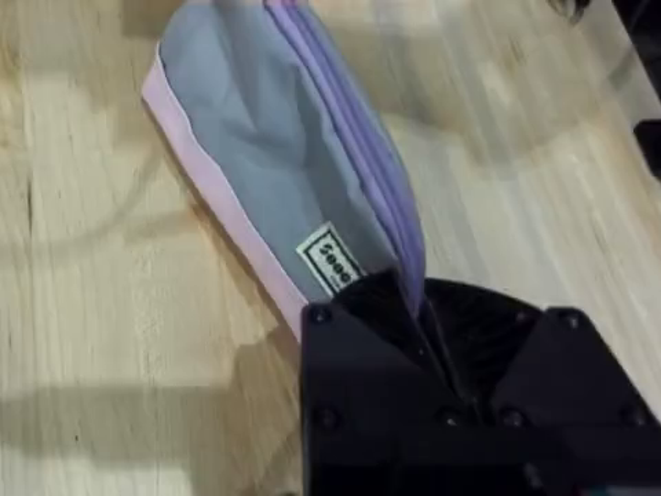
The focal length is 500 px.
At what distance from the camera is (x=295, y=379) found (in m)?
0.258

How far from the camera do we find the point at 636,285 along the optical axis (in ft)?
1.124

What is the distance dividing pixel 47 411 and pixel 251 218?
0.130m

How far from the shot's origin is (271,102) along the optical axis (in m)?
0.205

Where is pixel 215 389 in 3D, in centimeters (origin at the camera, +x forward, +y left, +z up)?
(24.6, 5.7, -7.0)

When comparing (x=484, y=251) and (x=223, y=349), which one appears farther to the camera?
(x=484, y=251)

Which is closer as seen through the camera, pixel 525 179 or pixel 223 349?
pixel 223 349

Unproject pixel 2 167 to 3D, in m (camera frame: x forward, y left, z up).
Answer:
(0.253, 0.174, 0.043)

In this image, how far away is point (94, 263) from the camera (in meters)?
0.250

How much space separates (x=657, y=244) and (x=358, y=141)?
27.3 cm

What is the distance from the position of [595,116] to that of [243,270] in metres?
0.292

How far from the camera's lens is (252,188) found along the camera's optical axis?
0.709 ft

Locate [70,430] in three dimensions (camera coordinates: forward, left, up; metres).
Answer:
(0.221, 0.119, -0.084)

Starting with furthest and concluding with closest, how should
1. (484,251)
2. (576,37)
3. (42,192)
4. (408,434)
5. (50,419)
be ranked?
(576,37) > (484,251) > (42,192) > (50,419) > (408,434)

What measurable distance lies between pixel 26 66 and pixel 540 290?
33.3cm

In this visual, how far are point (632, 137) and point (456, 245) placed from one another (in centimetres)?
18.5

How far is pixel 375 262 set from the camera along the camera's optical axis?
0.639ft

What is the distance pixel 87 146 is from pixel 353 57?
18.4 cm

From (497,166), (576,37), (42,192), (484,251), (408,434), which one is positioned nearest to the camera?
(408,434)

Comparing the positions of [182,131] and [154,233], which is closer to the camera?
[182,131]

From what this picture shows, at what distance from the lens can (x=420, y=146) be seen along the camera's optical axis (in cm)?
33.5

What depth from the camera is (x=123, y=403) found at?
231mm

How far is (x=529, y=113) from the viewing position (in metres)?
0.371
